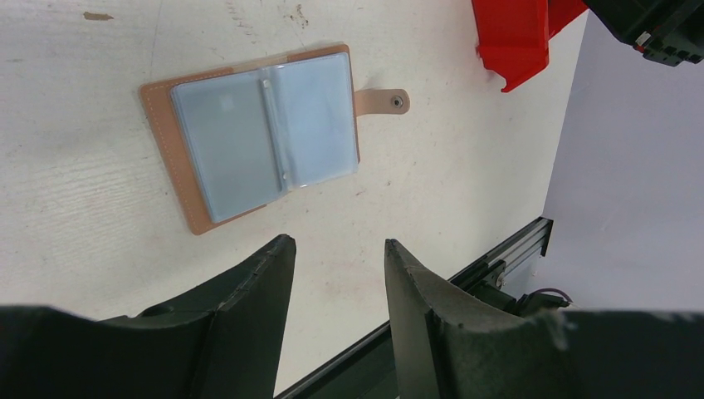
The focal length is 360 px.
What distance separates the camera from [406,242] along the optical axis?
1.450 ft

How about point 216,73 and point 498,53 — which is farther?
point 498,53

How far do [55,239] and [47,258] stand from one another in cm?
1.1

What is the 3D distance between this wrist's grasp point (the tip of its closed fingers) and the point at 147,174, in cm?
14.7

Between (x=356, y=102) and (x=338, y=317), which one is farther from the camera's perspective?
(x=338, y=317)

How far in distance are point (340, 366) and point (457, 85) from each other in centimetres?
35.5

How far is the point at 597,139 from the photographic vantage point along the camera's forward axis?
2.187ft

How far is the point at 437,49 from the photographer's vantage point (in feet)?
1.21

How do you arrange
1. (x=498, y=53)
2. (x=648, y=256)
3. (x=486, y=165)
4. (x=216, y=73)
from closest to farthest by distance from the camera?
(x=216, y=73) < (x=498, y=53) < (x=486, y=165) < (x=648, y=256)

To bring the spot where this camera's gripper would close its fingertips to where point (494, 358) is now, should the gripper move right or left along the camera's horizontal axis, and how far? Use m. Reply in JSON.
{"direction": "right", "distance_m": 0.023}

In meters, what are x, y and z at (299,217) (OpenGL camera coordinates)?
(-0.045, -0.012, -0.317)

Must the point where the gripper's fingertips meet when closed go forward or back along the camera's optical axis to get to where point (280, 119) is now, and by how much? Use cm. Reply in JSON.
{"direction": "forward", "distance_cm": 11.6}

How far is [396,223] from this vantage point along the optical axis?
1.363 feet

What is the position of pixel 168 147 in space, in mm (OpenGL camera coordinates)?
(-115, 36, -227)

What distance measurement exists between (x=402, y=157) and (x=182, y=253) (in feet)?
0.77

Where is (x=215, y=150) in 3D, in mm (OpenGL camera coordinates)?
(-92, 37, -245)

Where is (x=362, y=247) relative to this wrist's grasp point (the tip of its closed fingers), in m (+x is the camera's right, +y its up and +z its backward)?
(0.018, -0.029, -0.238)

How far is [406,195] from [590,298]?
0.61 m

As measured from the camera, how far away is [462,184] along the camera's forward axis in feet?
1.61

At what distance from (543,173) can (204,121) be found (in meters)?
0.65

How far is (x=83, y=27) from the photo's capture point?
7.16 inches

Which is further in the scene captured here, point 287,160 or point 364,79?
point 364,79

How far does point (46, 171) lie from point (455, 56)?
14.70 inches

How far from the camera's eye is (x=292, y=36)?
0.26 metres

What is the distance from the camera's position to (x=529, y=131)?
1.916ft

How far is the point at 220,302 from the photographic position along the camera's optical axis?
79 millimetres

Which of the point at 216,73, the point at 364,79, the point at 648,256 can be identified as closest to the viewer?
the point at 216,73
